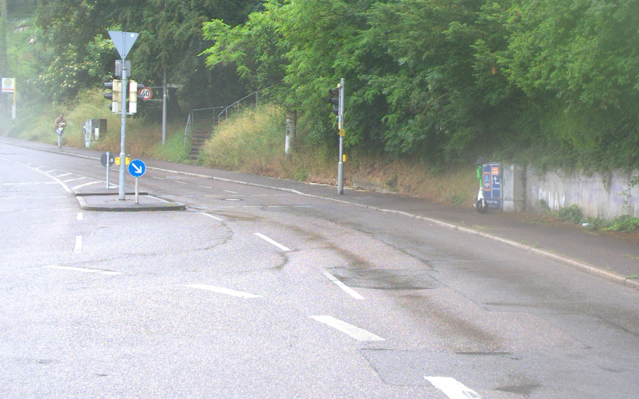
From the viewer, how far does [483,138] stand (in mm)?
30511

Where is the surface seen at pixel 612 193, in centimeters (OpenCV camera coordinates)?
(561, -11, 2254)

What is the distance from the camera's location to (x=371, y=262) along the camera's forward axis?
1673 centimetres

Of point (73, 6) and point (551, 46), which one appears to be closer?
point (551, 46)

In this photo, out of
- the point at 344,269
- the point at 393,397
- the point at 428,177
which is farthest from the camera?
the point at 428,177

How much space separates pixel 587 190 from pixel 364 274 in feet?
31.0

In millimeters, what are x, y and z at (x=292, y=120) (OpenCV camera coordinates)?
(-958, -2793, 42022)

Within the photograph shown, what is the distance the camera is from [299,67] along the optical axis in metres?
36.9

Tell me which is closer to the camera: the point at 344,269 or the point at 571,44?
the point at 344,269

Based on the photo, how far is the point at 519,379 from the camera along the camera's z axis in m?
8.68

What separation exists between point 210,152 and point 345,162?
391 inches

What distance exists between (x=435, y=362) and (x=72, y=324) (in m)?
3.68

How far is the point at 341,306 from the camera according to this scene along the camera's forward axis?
40.6 ft

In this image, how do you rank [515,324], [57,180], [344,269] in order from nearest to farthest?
[515,324]
[344,269]
[57,180]

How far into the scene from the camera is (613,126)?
861 inches

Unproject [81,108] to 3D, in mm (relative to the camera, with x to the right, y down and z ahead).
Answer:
(-13401, -5078, 66197)

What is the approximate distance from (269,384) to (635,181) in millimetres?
14506

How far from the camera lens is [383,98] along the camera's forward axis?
33.9 m

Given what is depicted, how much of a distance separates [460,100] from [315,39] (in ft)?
26.2

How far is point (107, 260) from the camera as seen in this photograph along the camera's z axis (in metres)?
16.9

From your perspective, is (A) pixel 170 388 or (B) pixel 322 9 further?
(B) pixel 322 9

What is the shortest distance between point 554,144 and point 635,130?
418 cm

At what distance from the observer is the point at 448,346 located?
33.0ft
